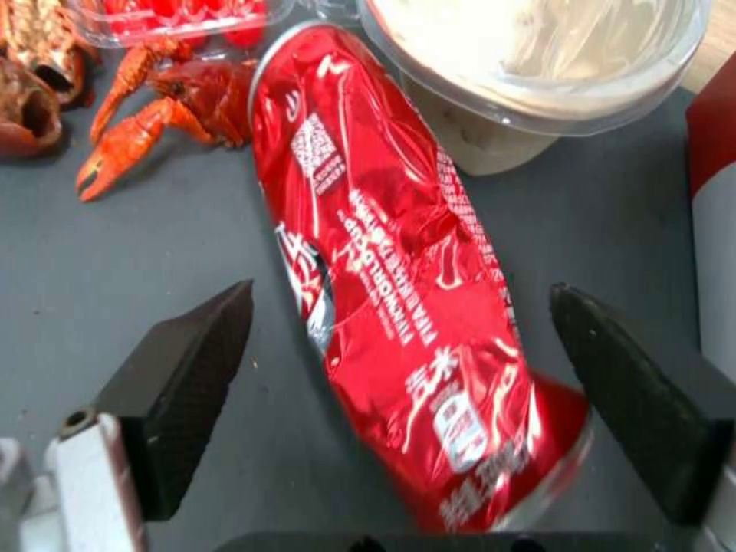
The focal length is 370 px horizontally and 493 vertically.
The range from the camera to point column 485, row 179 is 20.0 cm.
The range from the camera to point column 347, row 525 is 12.5 cm.
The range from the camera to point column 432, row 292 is 10.8 cm.
